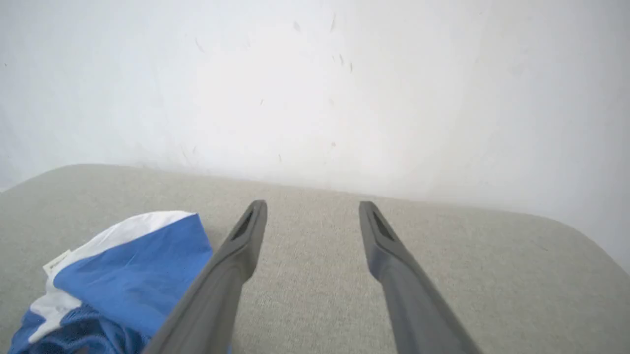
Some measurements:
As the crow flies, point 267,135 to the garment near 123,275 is 39 centimetres.
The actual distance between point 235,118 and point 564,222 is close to 74 centimetres.
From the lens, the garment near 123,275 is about 20 centimetres away.
